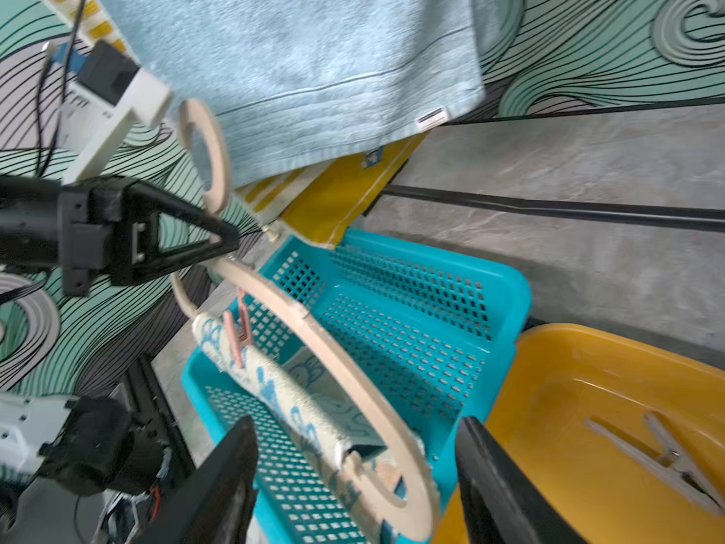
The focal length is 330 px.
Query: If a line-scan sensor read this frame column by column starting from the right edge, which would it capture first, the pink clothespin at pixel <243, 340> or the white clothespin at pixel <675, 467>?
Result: The white clothespin.
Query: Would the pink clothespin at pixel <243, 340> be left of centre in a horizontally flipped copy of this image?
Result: No.
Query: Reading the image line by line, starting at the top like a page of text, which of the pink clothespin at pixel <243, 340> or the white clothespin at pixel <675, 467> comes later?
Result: The white clothespin.
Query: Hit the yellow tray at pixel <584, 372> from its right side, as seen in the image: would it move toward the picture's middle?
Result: Yes.
